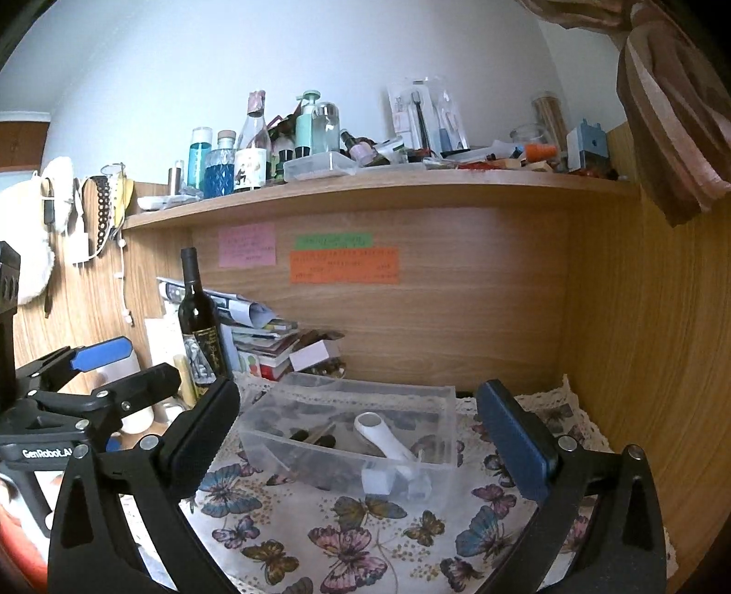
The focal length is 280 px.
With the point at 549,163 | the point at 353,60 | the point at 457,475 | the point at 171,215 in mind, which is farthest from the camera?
the point at 353,60

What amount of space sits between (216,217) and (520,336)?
563 millimetres

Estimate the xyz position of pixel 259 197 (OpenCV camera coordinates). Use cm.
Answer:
(-11.8, -11.2, 29.0)

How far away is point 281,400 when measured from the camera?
436mm

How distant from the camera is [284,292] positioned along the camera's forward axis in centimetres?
54.4

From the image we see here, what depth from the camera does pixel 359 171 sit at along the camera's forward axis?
264 mm

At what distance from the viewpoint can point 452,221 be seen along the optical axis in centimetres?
45.2

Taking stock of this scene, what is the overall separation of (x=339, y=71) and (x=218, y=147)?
12.10 inches

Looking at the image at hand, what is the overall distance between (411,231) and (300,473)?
0.398 meters

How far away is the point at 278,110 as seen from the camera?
487mm

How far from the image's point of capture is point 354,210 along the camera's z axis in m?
0.467

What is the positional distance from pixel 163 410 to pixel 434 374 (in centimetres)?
52.8

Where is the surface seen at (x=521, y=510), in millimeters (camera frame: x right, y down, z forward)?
(173, 230, 209)

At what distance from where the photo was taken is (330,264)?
1.682ft

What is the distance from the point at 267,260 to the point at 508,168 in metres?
0.454

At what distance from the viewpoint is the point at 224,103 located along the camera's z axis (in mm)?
491

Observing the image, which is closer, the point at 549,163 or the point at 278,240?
the point at 549,163

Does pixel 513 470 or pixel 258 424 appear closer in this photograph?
pixel 513 470

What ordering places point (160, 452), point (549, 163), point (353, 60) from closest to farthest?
point (160, 452)
point (549, 163)
point (353, 60)

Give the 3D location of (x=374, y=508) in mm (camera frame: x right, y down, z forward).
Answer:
(12, 226, 244)

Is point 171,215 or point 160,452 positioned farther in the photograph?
point 171,215

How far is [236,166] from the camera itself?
0.321 meters

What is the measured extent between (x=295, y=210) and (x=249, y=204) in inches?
5.09
